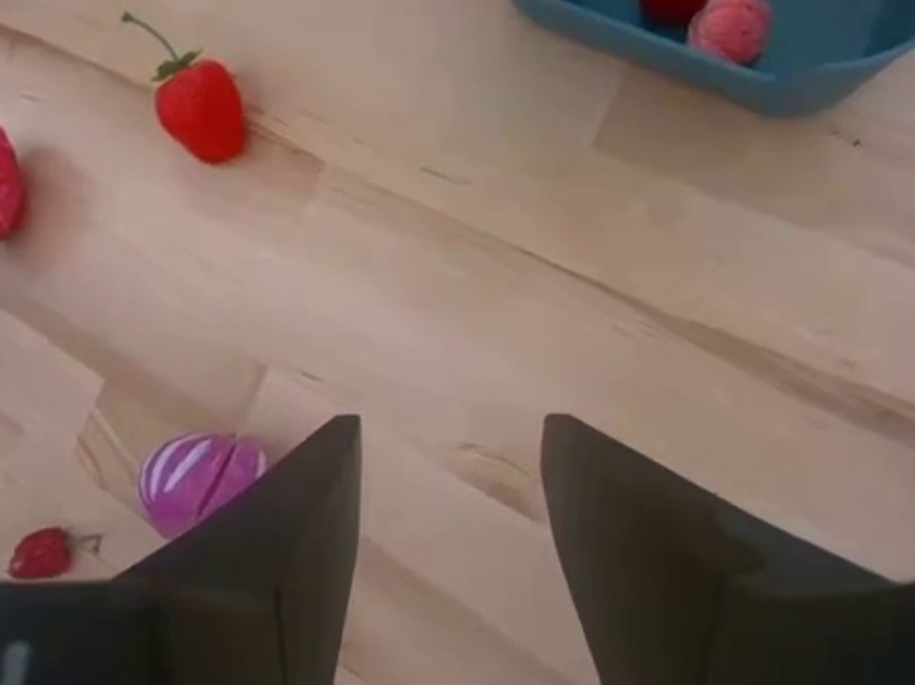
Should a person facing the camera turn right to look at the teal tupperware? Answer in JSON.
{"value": "no"}
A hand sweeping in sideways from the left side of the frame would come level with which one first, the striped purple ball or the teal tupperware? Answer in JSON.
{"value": "the striped purple ball"}
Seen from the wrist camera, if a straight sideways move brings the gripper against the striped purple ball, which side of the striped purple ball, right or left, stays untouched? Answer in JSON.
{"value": "left"}
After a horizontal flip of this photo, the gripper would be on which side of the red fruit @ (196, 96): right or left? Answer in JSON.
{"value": "left"}
